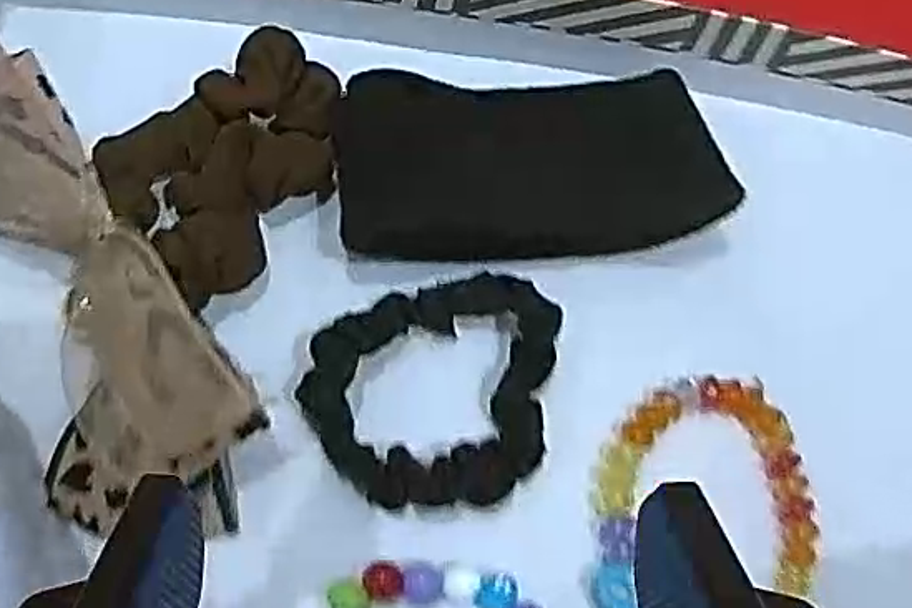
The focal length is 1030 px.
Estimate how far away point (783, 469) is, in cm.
26.2
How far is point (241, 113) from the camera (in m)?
0.261
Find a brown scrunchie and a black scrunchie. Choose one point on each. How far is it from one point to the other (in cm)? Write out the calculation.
Brown scrunchie: pixel (231, 173), depth ≈ 25.8 cm
Black scrunchie: pixel (362, 457), depth ≈ 24.2 cm
Gap across the image ≈ 7.7 cm
Depth gap = 25.8 - 24.2 = 1.6 cm
Straight-line distance = √(gap across the image² + depth gap²) = √(7.7² + 1.6²) = 7.9 cm
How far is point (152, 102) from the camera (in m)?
0.289
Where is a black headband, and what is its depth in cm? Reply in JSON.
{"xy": [527, 173], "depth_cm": 26.4}
